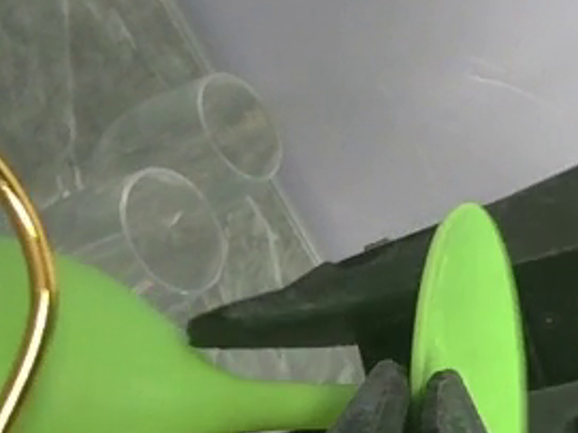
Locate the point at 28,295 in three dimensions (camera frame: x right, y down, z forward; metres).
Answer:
(-0.050, 0.016, 0.193)

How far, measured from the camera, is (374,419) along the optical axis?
110 millimetres

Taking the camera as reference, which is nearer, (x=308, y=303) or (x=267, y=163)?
(x=308, y=303)

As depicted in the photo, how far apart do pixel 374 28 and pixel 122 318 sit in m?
0.590

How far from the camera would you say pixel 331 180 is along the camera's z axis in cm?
82.0

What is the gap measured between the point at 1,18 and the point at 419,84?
1.010ft

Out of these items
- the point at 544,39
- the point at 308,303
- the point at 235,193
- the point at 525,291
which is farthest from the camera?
the point at 544,39

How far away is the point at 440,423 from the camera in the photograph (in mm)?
108

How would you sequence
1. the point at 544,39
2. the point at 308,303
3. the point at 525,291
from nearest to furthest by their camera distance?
the point at 308,303 → the point at 525,291 → the point at 544,39

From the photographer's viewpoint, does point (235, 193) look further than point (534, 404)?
Yes

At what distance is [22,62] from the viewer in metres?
0.630

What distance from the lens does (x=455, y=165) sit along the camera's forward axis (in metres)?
0.758

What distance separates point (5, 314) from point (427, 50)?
586 millimetres

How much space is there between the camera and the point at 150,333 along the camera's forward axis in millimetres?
191

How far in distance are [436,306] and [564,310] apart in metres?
0.090

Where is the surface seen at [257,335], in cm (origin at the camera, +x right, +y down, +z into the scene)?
(-0.6, 2.5, 19.5)

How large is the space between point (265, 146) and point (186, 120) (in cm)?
4.5

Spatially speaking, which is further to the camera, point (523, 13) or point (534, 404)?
point (523, 13)

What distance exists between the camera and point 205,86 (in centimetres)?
47.0

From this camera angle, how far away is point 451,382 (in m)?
0.124

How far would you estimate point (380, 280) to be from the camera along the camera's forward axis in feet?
0.695

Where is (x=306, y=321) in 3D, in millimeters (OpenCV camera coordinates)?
(4, 22, 199)

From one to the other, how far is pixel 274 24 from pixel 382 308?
61.0 centimetres
